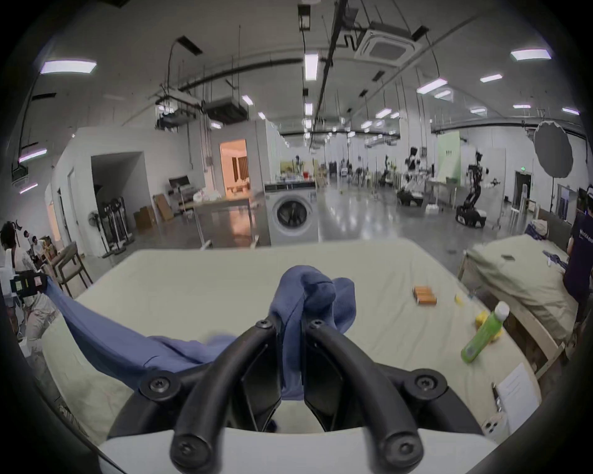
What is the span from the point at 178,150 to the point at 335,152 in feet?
21.05

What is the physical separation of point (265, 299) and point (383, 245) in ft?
2.24

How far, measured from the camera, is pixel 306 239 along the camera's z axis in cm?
212.8

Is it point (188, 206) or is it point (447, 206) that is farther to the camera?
point (447, 206)

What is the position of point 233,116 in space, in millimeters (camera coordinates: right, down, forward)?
(-2220, -4219, 5044)

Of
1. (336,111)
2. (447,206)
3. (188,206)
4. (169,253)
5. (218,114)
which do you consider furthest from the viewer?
(336,111)

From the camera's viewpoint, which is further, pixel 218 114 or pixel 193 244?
pixel 218 114

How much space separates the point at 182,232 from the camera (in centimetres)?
336.2

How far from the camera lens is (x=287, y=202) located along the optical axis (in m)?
2.05

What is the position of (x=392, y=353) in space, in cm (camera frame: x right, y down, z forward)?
(24.2, 29.4, 34.3)

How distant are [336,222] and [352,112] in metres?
7.09

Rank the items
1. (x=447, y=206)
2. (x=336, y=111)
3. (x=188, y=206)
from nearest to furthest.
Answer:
(x=188, y=206)
(x=447, y=206)
(x=336, y=111)

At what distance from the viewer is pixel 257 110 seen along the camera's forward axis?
7219 mm

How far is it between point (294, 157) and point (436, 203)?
5869 millimetres

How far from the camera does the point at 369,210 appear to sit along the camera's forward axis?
3837mm

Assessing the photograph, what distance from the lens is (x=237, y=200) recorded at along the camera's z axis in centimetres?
193.9

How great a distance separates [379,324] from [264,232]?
2.68 meters

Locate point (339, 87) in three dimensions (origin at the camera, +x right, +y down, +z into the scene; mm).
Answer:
(2027, -7040, 6210)

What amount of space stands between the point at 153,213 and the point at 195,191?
1.88 m

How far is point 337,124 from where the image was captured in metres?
7.12

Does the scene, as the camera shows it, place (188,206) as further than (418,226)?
No

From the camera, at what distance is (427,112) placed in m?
4.32

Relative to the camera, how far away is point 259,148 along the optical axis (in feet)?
19.89
